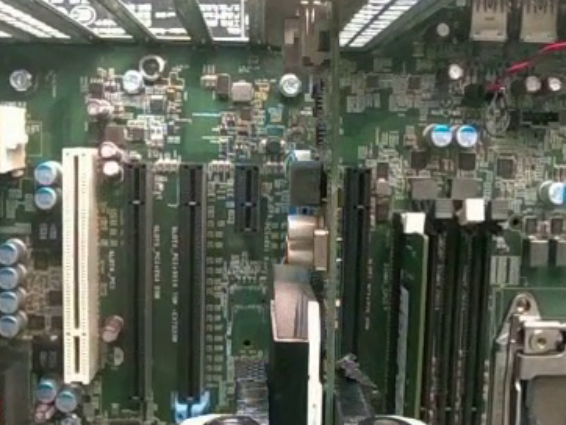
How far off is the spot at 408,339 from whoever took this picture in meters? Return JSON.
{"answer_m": 0.227}

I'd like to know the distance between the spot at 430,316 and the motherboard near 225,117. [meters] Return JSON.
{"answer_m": 0.109}

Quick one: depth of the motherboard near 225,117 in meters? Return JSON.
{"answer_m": 0.230}

